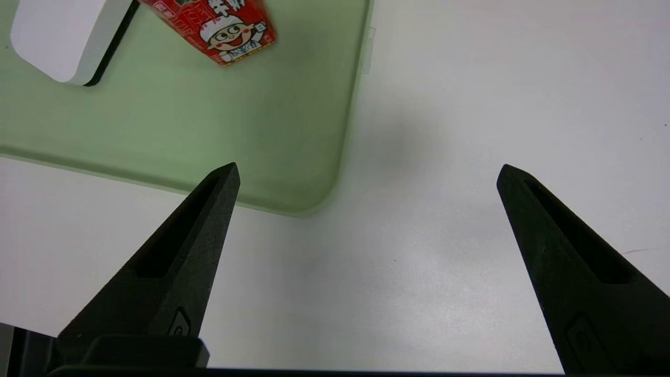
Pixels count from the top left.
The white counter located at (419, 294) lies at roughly 238mm from the camera.
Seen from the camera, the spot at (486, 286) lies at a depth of 232mm.
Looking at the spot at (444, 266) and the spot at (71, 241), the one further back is the spot at (71, 241).
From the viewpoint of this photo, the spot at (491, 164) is 230mm away.
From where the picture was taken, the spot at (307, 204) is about 246mm away.
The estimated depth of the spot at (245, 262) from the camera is 254mm.
